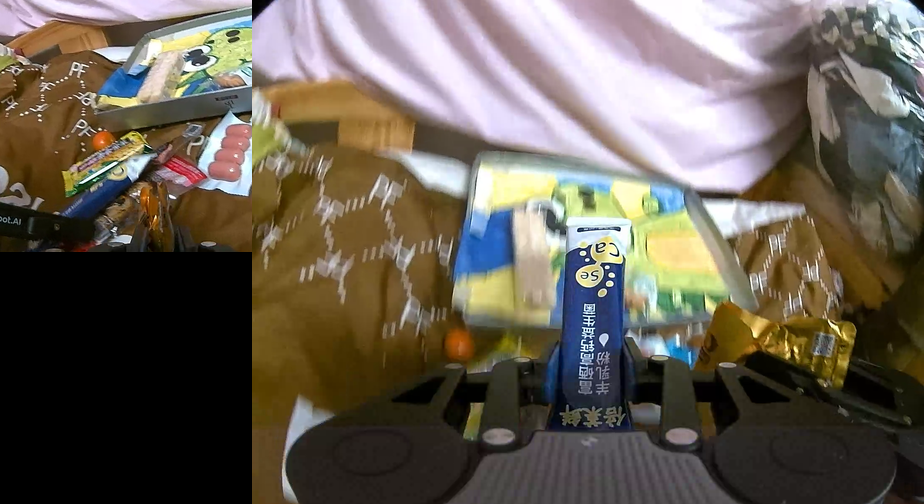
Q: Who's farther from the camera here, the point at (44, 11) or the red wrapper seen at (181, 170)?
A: the point at (44, 11)
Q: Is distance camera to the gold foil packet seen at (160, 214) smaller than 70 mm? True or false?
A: false
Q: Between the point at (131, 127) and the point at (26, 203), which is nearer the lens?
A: the point at (26, 203)
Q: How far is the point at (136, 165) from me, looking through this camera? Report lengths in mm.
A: 259 mm
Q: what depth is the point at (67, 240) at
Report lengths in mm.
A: 178 mm
